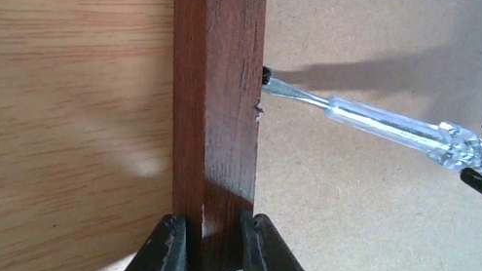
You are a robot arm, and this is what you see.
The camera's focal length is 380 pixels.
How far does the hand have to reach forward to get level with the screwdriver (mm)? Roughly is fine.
29 mm

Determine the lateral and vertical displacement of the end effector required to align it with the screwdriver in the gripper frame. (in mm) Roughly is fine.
right 81 mm, then up 4 mm

